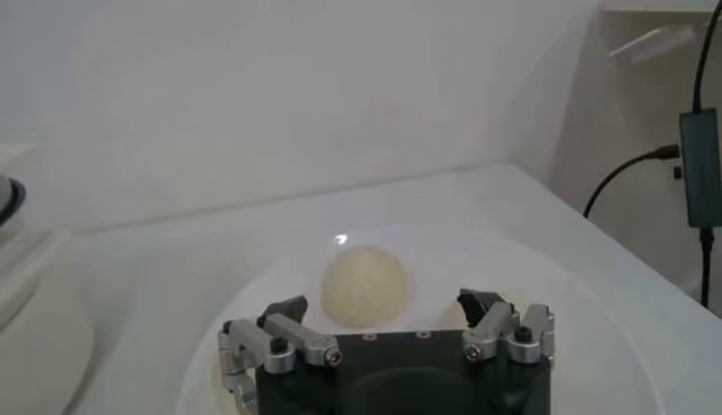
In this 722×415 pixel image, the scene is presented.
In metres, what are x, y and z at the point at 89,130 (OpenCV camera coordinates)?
(-0.368, -0.113, 0.494)

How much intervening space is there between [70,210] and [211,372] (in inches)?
17.05

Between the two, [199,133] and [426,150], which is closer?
[199,133]

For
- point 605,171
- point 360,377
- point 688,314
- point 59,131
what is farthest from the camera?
point 605,171

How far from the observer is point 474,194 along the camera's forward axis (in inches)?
21.36

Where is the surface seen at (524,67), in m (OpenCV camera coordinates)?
(0.241, -0.221, 0.556)

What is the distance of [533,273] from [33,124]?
0.63 m

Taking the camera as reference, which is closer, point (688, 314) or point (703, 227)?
point (688, 314)

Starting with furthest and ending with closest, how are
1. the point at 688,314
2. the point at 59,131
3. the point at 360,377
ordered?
1. the point at 59,131
2. the point at 688,314
3. the point at 360,377

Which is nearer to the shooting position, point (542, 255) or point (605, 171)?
point (542, 255)

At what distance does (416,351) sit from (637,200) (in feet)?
2.24

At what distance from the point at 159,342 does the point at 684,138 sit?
57.6cm

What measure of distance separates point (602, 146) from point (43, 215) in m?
0.92

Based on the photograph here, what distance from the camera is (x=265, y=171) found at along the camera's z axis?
0.56 m

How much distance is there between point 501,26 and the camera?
0.52 meters

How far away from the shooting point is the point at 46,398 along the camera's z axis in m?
0.27

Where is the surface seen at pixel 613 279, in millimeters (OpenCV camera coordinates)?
(241, 63, 356)

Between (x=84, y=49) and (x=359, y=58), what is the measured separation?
1.117ft

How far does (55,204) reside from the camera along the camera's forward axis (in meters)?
0.54

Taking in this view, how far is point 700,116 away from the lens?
1.258ft

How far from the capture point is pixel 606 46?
557mm

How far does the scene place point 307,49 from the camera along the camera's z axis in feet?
1.61

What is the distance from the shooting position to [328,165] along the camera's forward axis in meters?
0.58
